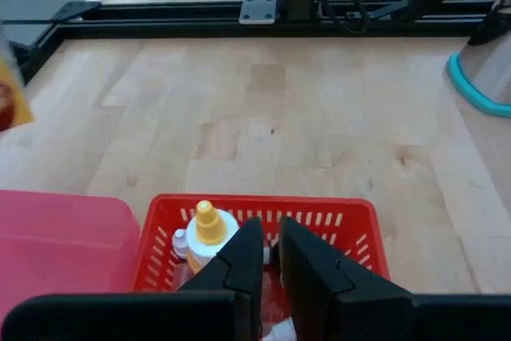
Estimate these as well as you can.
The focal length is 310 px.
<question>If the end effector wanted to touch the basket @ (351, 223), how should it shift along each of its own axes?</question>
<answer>6.8 cm to the right / 5.0 cm down / 9.3 cm forward</answer>
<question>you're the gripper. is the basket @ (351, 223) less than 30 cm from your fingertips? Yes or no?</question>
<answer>yes</answer>
